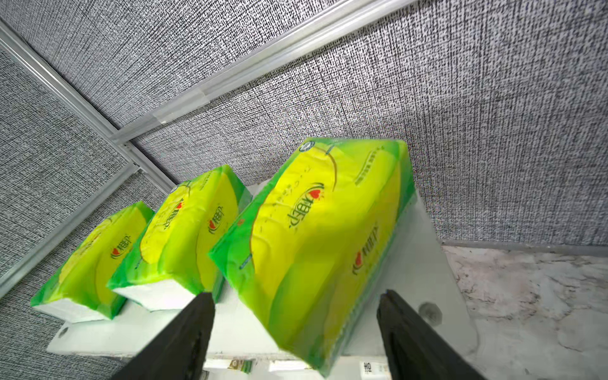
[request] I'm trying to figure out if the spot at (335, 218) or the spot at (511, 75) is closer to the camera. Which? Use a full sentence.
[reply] When the spot at (335, 218) and the spot at (511, 75) are compared by distance to the camera, the closer is the spot at (335, 218).
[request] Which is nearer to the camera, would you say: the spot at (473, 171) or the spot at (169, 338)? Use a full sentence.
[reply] The spot at (473, 171) and the spot at (169, 338) differ in depth, and the closer of them is the spot at (169, 338).
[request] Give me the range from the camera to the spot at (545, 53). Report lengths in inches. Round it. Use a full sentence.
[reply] Relative to the camera, the spot at (545, 53) sits at a depth of 10 inches.
